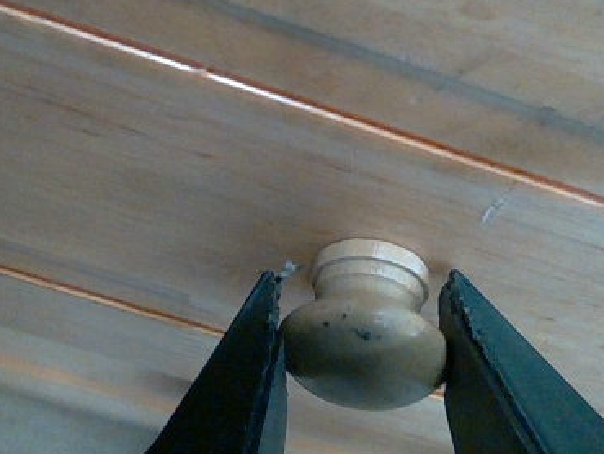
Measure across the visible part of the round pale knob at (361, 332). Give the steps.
True span ~ 2.4 cm
Endpoints: (346, 240), (375, 409)
Span in pixels = sqrt((375 - 346)**2 + (409 - 240)**2) = 171 px
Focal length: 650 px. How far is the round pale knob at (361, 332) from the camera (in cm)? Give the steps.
Distance from the camera = focal length * true span / span in pixels = 650 * 2.4 / 171 = 9.1 cm
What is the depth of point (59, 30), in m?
0.077
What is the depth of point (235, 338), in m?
0.080
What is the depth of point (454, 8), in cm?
6.7
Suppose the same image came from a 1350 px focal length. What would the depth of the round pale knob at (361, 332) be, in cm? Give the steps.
Distance from the camera = focal length * true span / span in pixels = 1350 * 2.4 / 171 = 18.9 cm
